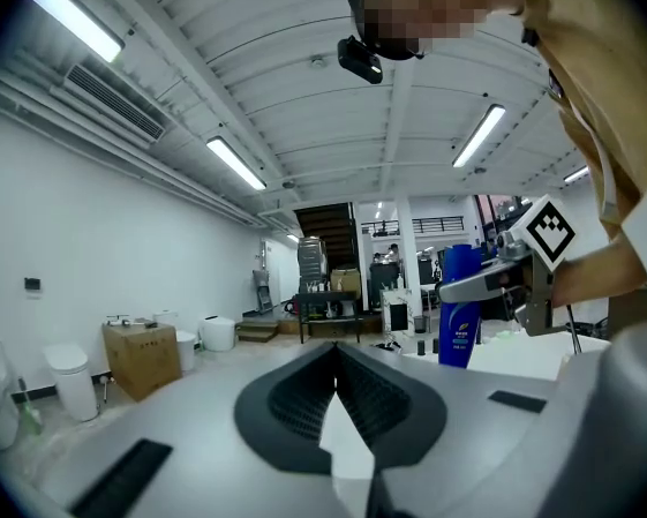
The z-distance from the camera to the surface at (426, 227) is 5.91 m.
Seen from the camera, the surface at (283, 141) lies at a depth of 1.99 m.
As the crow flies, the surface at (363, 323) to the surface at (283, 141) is 3.12 m.
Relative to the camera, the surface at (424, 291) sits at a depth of 2.89 m.
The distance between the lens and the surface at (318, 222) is 4.10 m.
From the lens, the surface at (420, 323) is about 2.67 m away.
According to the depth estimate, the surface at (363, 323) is 2.99 m from the camera.
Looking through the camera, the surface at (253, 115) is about 1.54 m away.
